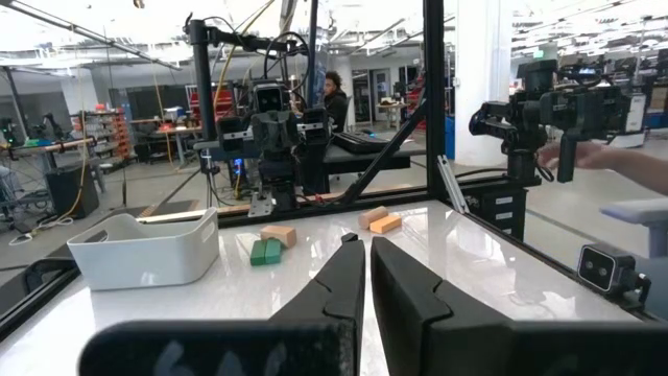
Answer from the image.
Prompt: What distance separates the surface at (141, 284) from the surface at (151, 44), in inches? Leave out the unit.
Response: 153.1

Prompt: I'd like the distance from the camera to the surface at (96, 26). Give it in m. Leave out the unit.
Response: 3.368

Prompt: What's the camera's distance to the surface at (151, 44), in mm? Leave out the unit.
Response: 3514

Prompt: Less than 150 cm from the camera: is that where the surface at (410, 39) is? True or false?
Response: False

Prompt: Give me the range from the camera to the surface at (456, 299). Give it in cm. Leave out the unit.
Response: 6.6

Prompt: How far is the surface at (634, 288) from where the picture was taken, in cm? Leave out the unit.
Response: 35.3

